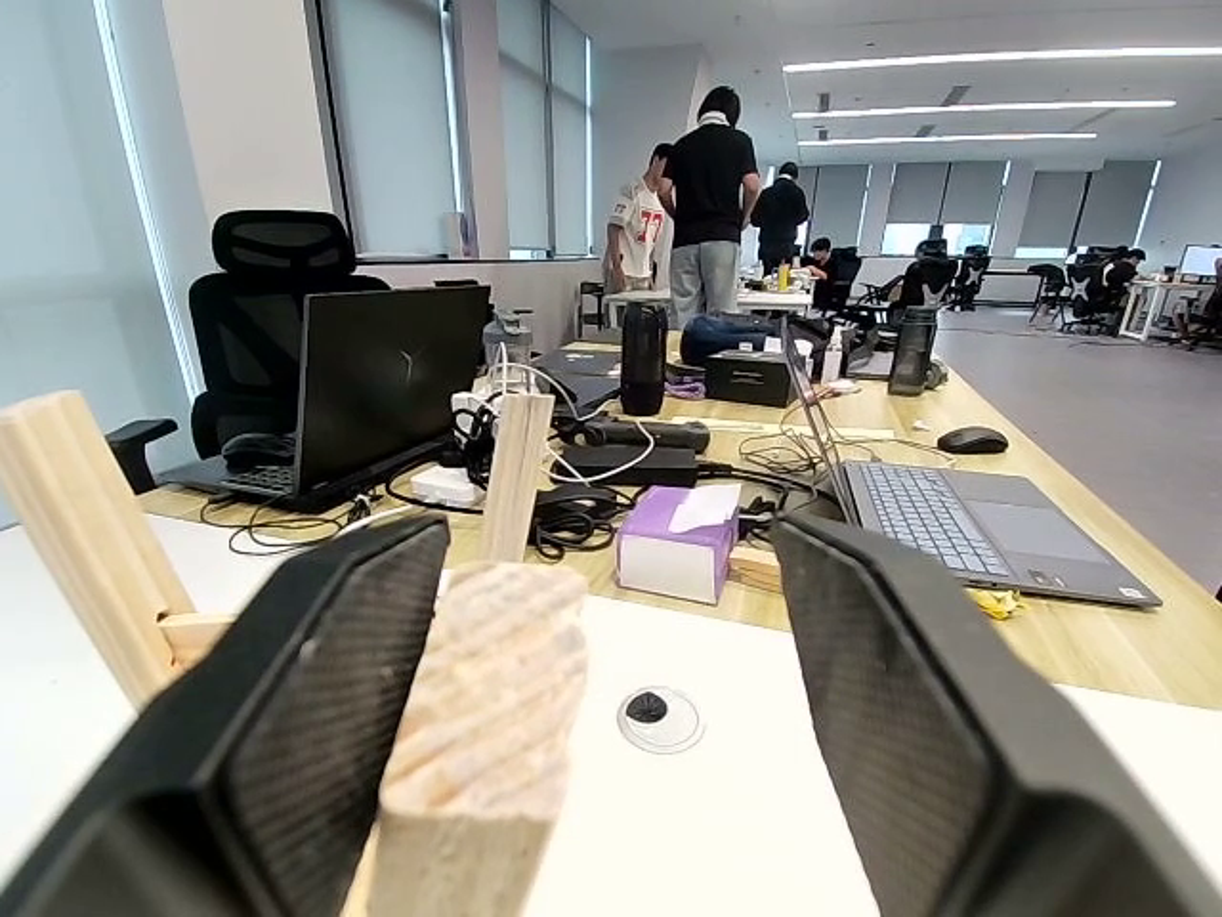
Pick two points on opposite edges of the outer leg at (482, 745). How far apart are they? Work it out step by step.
Real size ≈ 2.4 cm
Edges: (399, 730), (570, 761)
Size in the image = sqrt((570 - 399)^2 + (761 - 730)^2) = 174 px
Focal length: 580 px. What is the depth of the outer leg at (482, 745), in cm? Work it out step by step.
Depth = focal length * real size / size in the image = 580 * 2.4 / 174 = 8.0 cm
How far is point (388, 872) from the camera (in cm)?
7.2
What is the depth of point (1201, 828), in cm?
30.8
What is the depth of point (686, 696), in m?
0.41
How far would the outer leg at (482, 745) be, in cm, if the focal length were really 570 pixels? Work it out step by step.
Depth = focal length * real size / size in the image = 570 * 2.4 / 174 = 7.9 cm
